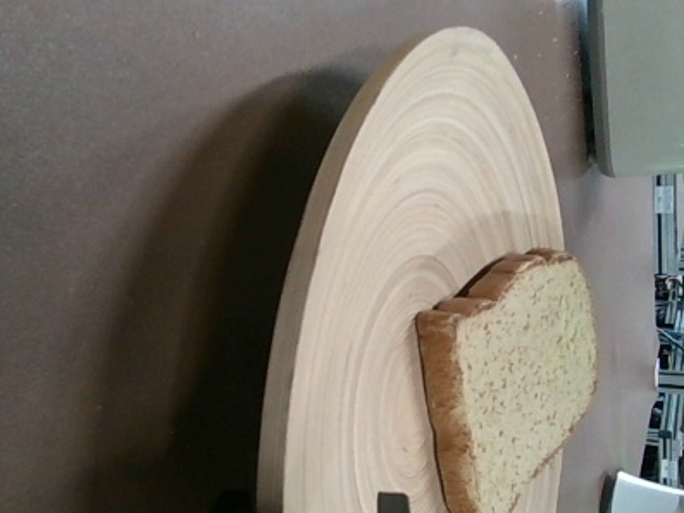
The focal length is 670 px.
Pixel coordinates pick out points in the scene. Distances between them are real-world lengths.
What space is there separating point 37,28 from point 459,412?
0.700ft

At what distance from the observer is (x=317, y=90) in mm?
247

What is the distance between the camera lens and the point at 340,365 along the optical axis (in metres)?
0.22

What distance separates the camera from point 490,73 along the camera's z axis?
0.28m

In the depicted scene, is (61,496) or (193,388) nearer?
(61,496)

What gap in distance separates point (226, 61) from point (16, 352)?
0.11 m

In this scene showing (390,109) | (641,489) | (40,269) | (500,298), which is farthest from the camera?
(641,489)

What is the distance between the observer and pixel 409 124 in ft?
0.78

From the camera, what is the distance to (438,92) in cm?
25.2

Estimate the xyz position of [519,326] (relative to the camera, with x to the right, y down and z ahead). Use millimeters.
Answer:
(87, 34, 322)

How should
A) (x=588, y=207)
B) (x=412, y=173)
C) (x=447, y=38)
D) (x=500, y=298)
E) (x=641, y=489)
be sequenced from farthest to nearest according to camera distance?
(x=641, y=489), (x=588, y=207), (x=500, y=298), (x=412, y=173), (x=447, y=38)

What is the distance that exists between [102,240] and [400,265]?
0.13 meters

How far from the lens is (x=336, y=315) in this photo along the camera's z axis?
0.21 meters

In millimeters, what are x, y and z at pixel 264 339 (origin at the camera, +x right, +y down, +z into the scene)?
(-25, 27, 215)

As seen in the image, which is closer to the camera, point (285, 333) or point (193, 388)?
point (285, 333)

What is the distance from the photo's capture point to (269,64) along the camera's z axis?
8.75 inches

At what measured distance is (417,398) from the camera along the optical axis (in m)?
0.29

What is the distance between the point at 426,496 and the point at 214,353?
0.471ft

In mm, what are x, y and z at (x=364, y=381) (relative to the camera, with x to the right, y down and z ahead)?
(8, 46, 240)

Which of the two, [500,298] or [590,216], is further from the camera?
[590,216]

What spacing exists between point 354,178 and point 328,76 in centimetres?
8.2

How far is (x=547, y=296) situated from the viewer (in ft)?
1.14

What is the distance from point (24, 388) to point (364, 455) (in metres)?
0.13
